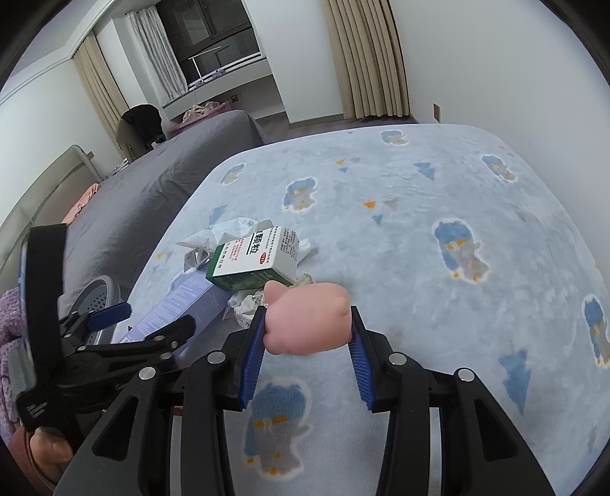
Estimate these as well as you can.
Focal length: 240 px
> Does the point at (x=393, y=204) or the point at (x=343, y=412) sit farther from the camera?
point at (x=393, y=204)
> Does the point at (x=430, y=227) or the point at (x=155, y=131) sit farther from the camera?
point at (x=155, y=131)
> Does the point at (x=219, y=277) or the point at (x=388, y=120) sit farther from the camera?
point at (x=388, y=120)
